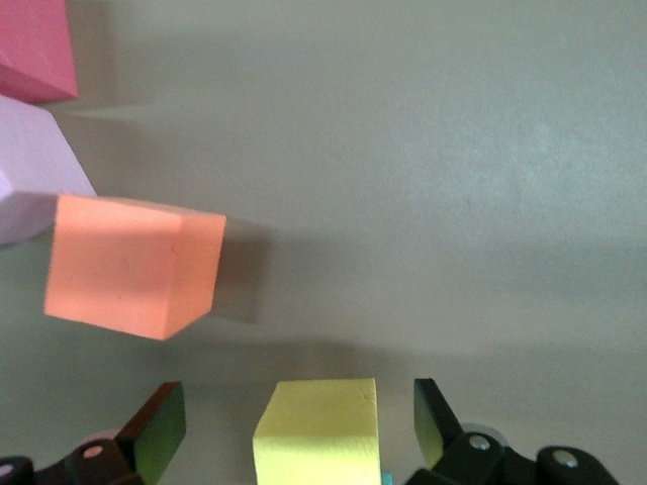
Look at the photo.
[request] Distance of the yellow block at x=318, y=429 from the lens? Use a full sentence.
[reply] The distance from the camera to the yellow block at x=318, y=429 is 17.7 centimeters.
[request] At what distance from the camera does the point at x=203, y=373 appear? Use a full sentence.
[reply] From where the picture was taken, the point at x=203, y=373 is about 24.4 centimeters away.
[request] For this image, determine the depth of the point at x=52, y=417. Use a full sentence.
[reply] The point at x=52, y=417 has a depth from the camera of 25.4 centimeters.
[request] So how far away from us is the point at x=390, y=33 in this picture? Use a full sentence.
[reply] The photo places the point at x=390, y=33 at a depth of 22.0 centimeters.
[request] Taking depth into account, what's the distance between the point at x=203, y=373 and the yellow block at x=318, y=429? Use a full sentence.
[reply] The actual distance between the point at x=203, y=373 and the yellow block at x=318, y=429 is close to 9.9 centimeters.
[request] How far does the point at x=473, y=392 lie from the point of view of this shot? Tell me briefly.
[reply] The scene depth at the point at x=473, y=392 is 23.1 centimeters.
